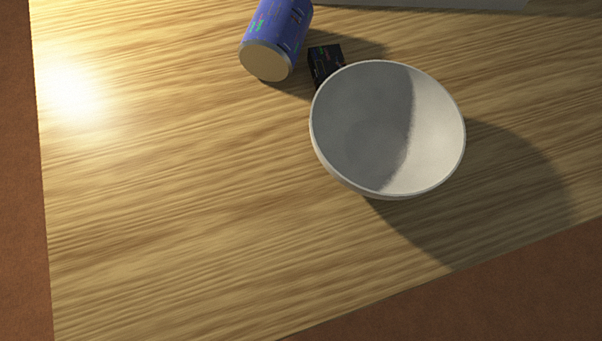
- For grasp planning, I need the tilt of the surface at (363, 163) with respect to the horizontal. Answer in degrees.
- roughly 0°
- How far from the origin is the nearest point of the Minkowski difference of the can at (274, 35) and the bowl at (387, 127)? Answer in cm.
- roughly 5.3cm
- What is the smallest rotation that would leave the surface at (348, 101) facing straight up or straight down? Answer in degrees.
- roughly 37°
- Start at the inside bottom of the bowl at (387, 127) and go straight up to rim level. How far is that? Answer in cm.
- roughly 5.8cm
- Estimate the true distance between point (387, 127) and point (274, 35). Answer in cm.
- roughly 18.3cm
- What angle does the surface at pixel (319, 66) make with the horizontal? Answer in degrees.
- roughly 0°
